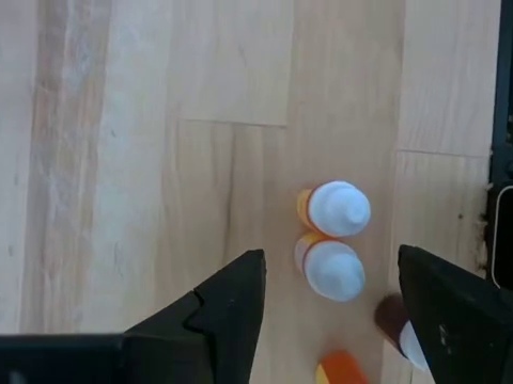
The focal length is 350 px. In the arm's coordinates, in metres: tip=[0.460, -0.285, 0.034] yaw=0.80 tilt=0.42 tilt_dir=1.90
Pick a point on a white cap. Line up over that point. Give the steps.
White cap: pixel (333, 268)
Spot straight below the gripper: (329, 255)
Offset right in the picture ~ -0.001 m
Offset up in the picture ~ -0.002 m
Picture right, in the arm's axes = (cos(yaw), sin(yaw)) = (cos(0.80), sin(0.80)) = (0.697, 0.717)
Picture up, in the arm's axes = (-sin(yaw), cos(yaw)) = (-0.717, 0.697)
Move = offset right * picture right + offset up * picture up = -0.001 * (0.697, 0.717) + (-0.002) * (-0.717, 0.697) = (0.001, -0.002) m
Goal = tip + move = (0.460, -0.285) + (0.001, -0.002) = (0.461, -0.287) m
Distance to move = sqrt(0.001**2 + (-0.002)**2) = 0.002 m
Lined up already (within 0.02 m)? 0.002 < 0.02, so yes
